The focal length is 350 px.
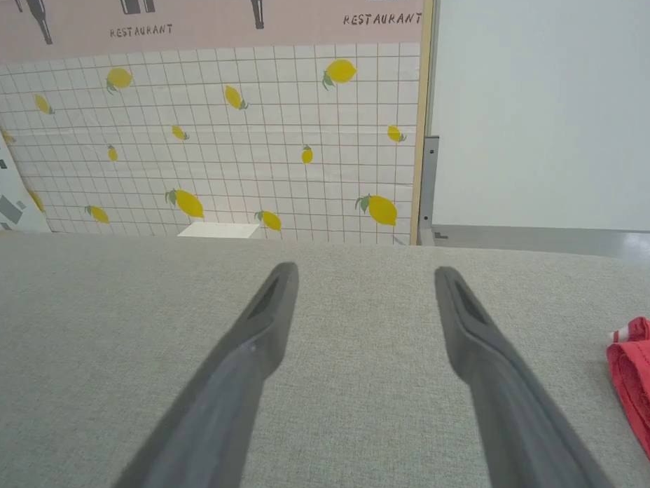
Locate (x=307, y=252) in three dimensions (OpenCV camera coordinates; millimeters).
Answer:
(-23, 12, 477)

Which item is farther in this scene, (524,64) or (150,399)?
(524,64)

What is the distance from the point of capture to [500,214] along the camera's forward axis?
1.09 metres

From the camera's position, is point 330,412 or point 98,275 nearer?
point 330,412

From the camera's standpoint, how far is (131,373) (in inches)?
11.90

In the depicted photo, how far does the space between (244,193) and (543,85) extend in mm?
900

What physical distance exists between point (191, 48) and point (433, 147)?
702 millimetres

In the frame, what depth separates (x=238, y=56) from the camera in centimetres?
87.0

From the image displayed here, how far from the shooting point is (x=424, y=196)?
3.503 feet

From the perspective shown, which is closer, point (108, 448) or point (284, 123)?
point (108, 448)

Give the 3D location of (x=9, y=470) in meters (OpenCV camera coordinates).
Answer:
(-0.216, 0.155, 0.241)

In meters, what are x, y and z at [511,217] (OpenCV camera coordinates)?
(0.617, -0.089, 1.091)

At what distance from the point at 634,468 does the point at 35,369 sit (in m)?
0.47

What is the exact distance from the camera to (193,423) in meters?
0.06

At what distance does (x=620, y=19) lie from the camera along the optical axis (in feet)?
2.57

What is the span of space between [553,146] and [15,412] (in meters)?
1.22

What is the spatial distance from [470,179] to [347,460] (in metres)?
1.01

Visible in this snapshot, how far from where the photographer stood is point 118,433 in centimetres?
25.7

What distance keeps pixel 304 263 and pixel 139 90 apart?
83.4 centimetres

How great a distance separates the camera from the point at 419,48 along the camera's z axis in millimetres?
775

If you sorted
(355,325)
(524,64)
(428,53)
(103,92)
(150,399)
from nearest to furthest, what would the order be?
1. (150,399)
2. (355,325)
3. (428,53)
4. (524,64)
5. (103,92)

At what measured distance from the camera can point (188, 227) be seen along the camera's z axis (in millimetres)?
1118

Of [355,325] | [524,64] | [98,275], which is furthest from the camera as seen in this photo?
[524,64]
